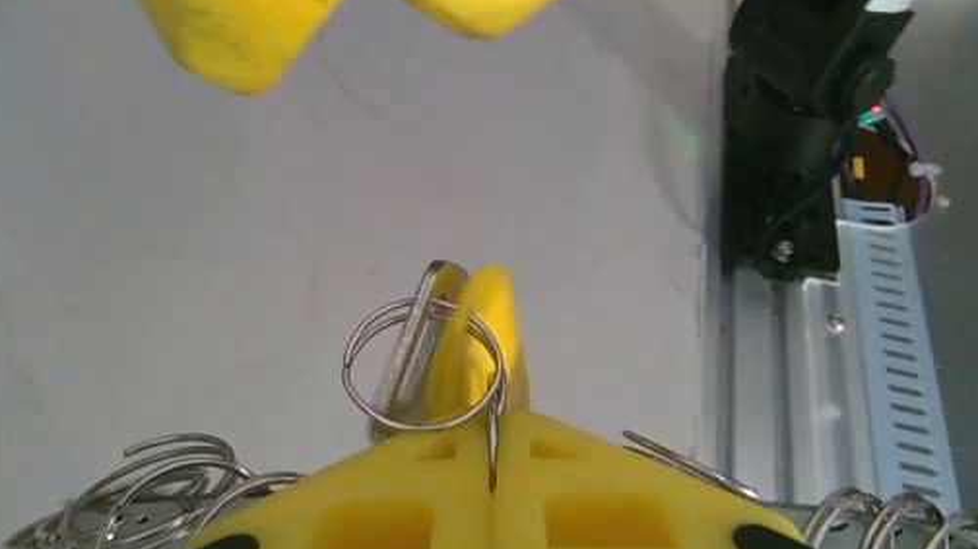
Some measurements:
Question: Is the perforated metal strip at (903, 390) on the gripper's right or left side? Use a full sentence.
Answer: Horizontally, the perforated metal strip at (903, 390) is offset from the gripper to the right.

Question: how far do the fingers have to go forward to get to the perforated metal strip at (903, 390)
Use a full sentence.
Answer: Only counting the approach direction, the perforated metal strip at (903, 390) is forward of the fingertip plane by 9.9 inches.

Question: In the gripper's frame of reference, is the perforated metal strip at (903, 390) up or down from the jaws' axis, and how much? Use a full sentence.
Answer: The gripper's vertical error to the perforated metal strip at (903, 390), expressed in its own frame, is 8.5 inches down.

